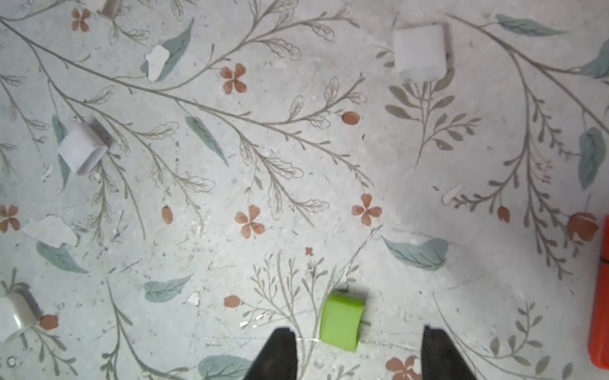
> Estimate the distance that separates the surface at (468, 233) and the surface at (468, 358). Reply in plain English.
They're about 50 millimeters apart.
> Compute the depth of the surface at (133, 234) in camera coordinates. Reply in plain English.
Roughly 192 millimeters.
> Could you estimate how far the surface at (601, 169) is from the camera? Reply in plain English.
Looks like 127 millimeters.
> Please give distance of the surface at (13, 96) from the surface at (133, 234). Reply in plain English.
Straight line: 95 millimeters.
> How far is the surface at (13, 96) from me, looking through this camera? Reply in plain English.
That's 205 millimeters.
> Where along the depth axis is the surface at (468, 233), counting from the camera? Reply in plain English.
It's 145 millimeters away.
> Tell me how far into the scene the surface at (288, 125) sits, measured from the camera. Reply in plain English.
164 millimeters.
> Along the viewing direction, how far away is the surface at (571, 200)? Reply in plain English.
Roughly 132 millimeters.
